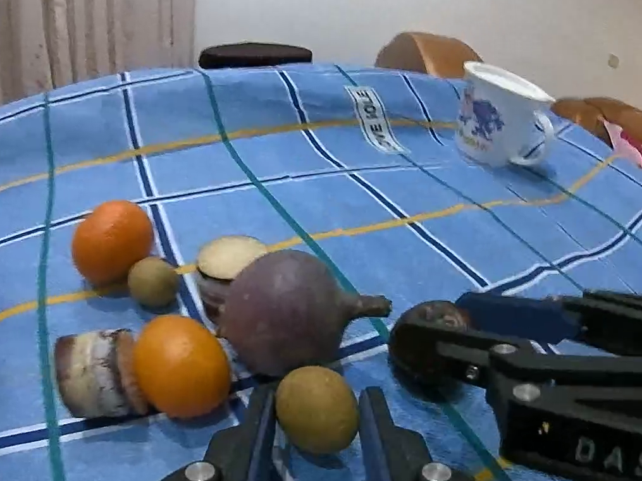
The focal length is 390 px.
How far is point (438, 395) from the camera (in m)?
0.157
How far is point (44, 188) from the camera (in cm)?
24.7
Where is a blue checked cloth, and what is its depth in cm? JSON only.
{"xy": [269, 155], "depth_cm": 30.9}
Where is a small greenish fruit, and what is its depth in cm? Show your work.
Pixel: (314, 403)
Edge pixels: (311, 366), (322, 454)
Span in pixels = √((322 - 311)² + (454 - 366)²) = 89 px
Physical span ≈ 2.8 cm
Distance = focal length · physical span / span in pixels = 390 · 2.8 / 89 = 12.3 cm
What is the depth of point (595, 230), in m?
0.291
